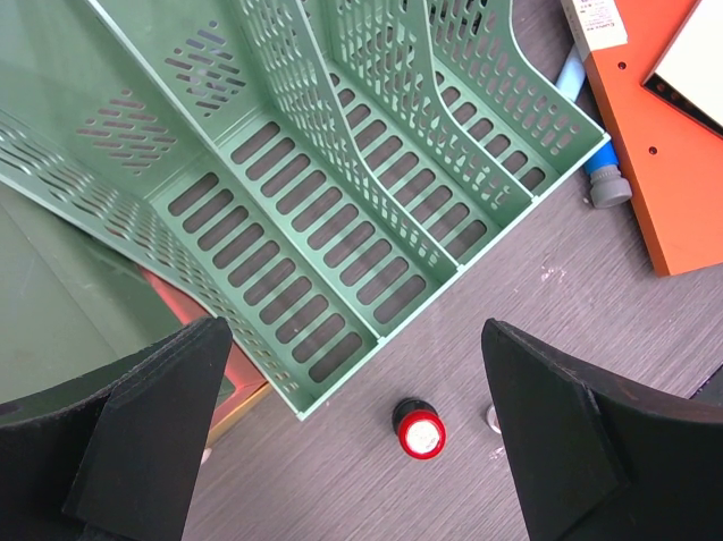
the point at x=232, y=154 depth from viewpoint (cm)	44
depth to the point at x=521, y=155 (cm)	44
distance between the point at x=243, y=196 and the point at x=97, y=260 (cm)	23
